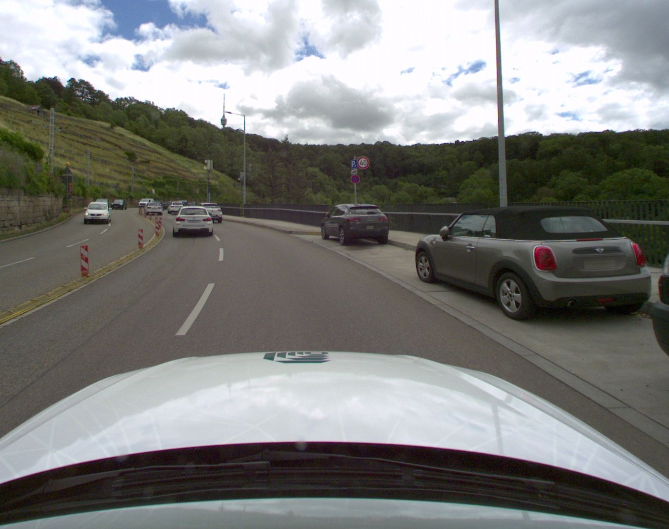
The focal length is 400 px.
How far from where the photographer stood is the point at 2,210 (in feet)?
52.5

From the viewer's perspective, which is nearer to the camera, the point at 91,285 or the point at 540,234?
the point at 540,234

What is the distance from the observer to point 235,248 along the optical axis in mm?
13198

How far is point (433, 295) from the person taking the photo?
6.73 m

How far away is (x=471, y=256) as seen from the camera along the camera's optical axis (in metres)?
6.47

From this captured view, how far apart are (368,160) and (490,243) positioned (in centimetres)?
1362

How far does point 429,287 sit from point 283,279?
2735 millimetres

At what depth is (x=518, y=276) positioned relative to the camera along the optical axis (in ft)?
17.6

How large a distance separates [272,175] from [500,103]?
42025 millimetres

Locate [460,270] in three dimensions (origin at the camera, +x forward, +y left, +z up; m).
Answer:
(6.69, -1.97, -0.06)

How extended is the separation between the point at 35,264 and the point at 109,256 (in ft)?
6.31

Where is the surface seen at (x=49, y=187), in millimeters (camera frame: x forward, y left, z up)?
(22506, 17789, 4590)

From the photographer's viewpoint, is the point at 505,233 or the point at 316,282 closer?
the point at 505,233

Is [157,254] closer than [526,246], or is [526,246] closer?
[526,246]

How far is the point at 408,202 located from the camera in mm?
18901

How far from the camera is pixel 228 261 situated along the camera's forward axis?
10.3 m

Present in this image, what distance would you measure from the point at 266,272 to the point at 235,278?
0.83 metres

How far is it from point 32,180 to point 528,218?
23.6 m

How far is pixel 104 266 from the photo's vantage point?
884cm

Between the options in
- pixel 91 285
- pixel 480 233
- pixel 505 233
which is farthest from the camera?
pixel 91 285

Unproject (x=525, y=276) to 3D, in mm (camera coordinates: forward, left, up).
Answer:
(5168, -2278, -114)

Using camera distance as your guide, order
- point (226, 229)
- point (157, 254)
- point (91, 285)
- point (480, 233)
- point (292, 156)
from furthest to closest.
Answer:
point (292, 156), point (226, 229), point (157, 254), point (91, 285), point (480, 233)

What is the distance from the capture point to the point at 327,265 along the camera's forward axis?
977 cm
